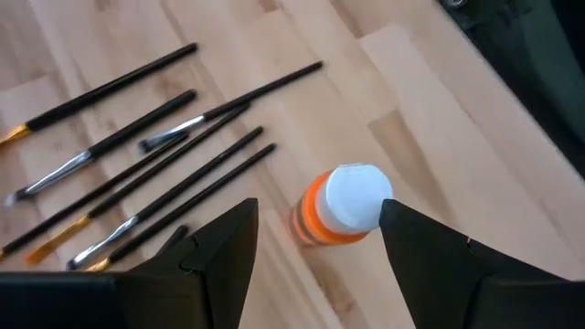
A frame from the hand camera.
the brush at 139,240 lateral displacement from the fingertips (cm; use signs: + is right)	-10.9
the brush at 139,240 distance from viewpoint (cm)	18.7
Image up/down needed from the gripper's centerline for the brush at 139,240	down
